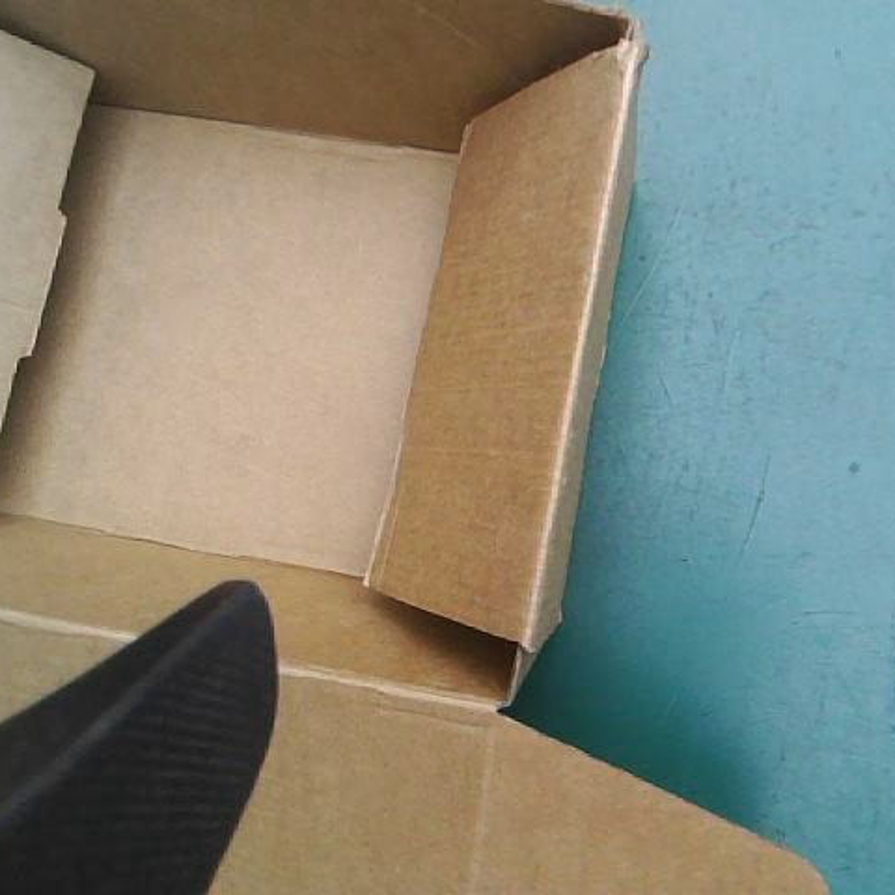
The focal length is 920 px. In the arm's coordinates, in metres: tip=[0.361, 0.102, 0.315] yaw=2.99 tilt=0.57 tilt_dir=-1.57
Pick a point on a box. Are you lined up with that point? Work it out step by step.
Box: at (245, 336)
Spot straight below the gripper: (633, 614)
Gap right in the image ≈ -0.158 m
Gap up in the image ≈ 0.107 m
Image right, in the arm's axes = (cos(yaw), sin(yaw)) = (cos(2.99), sin(2.99)) = (-0.989, 0.151)
Image up, in the arm's axes = (-sin(yaw), cos(yaw)) = (-0.151, -0.989)
Move = gap right × image right + gap up × image up = -0.158 × (-0.989, 0.151) + 0.107 × (-0.151, -0.989) = (0.140, -0.130) m
New position = tip + move = (0.361, 0.102) + (0.140, -0.130) = (0.501, -0.028) m
Distance to move = √(0.140² + (-0.130)²) = 0.191 m
Lined up (within 0.02 m)? 0.191 ≥ 0.02, so no
